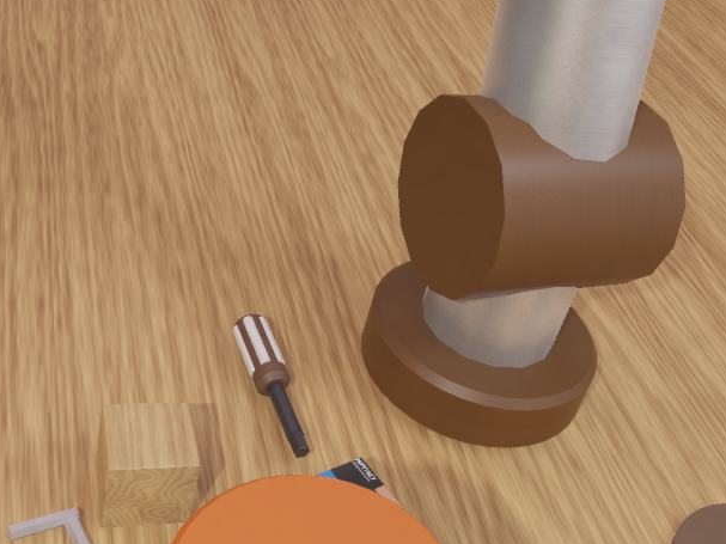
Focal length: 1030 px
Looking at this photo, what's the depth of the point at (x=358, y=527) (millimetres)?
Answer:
The distance between the camera and the point at (x=358, y=527) comes out to 276 mm.
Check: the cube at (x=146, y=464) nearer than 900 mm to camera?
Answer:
Yes
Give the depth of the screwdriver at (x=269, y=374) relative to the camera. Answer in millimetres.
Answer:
The screwdriver at (x=269, y=374) is at a depth of 508 mm.
